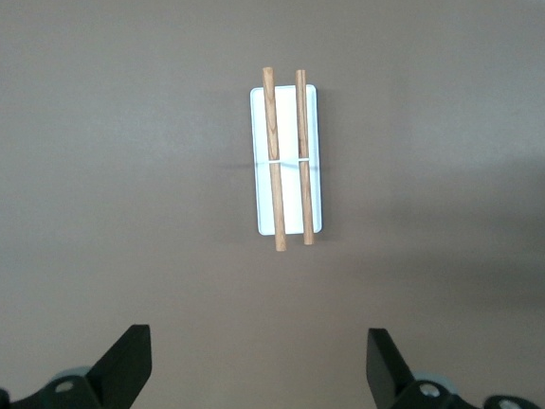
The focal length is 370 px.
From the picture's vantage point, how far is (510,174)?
594mm

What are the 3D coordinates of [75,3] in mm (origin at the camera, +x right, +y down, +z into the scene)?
(-316, -323, 599)

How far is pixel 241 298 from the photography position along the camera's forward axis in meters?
0.637

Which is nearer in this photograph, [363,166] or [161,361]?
[363,166]

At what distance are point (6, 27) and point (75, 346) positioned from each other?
0.550m

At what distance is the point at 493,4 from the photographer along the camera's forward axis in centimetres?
57.0

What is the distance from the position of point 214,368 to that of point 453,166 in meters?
0.541

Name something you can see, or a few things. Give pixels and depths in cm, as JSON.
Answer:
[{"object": "rack", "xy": [288, 159], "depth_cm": 59.5}]

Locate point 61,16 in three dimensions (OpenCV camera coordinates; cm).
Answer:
(-34.0, -30.3, 60.2)

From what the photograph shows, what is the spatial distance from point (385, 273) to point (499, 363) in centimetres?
26.3

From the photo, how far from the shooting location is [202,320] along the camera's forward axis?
2.114ft

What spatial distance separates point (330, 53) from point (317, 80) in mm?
46

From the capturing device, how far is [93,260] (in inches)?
25.27

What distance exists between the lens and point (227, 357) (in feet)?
2.130

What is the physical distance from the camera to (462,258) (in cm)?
61.1

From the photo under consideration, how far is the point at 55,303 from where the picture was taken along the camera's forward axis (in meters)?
0.653

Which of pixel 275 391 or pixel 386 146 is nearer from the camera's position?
pixel 386 146

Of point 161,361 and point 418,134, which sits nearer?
point 418,134
